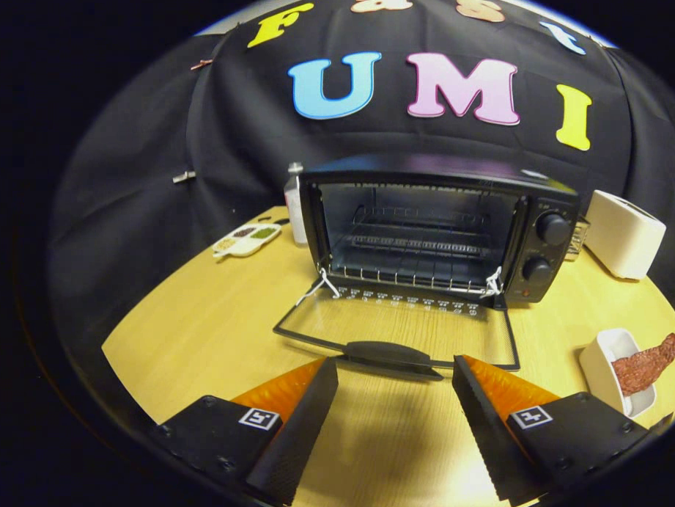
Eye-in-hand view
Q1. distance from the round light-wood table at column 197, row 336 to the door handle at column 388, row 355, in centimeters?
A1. Approx. 28.9 centimeters.

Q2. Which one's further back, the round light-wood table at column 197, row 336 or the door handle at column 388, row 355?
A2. The round light-wood table.

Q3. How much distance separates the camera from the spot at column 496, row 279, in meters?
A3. Approx. 0.234 meters.

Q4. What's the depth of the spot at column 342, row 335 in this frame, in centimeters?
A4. Approx. 27.6 centimeters.

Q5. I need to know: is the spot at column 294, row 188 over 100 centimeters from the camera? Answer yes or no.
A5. No.

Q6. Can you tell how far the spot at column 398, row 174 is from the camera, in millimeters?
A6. Approx. 233 millimeters.

